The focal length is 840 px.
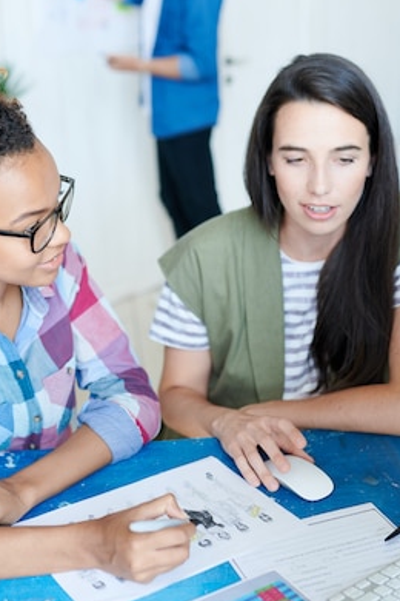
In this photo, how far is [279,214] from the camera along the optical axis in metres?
1.53

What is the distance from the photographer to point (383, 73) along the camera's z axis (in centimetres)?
531

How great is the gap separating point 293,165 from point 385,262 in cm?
23

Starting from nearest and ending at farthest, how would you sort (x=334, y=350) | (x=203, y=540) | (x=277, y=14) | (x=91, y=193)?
(x=203, y=540), (x=334, y=350), (x=91, y=193), (x=277, y=14)

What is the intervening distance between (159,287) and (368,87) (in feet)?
8.79

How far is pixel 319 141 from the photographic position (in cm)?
138

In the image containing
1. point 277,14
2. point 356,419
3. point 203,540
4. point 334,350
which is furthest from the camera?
point 277,14

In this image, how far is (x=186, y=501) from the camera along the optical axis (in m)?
1.09

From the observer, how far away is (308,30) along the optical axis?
4.52 m

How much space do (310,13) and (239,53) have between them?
2.06ft

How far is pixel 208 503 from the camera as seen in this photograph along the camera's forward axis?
1.09m

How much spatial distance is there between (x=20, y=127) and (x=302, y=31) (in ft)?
11.9

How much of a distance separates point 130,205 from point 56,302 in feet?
8.13

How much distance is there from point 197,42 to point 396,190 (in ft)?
6.31

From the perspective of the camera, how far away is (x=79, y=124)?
3463mm

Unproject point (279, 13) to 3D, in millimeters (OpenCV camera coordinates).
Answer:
(409, -1481, 4311)

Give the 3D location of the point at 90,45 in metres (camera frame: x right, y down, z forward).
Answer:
(-0.45, -1.05, 3.41)

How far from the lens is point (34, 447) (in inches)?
53.2

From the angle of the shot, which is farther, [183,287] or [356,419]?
[183,287]

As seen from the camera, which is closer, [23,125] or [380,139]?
[23,125]

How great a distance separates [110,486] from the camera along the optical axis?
1146 mm

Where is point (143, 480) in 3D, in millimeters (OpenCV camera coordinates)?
(-77, 244, 1157)

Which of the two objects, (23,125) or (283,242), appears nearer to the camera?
(23,125)
